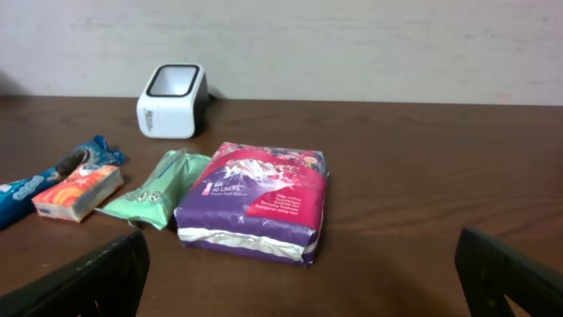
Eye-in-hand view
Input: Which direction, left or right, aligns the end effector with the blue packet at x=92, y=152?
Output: left
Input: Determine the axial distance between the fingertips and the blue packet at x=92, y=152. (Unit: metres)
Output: 0.273
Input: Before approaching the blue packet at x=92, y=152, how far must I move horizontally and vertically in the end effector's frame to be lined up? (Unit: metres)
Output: left by 0.264, down by 0.096
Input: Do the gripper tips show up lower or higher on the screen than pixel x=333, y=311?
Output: higher
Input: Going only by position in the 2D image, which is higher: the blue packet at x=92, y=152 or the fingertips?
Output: the blue packet at x=92, y=152
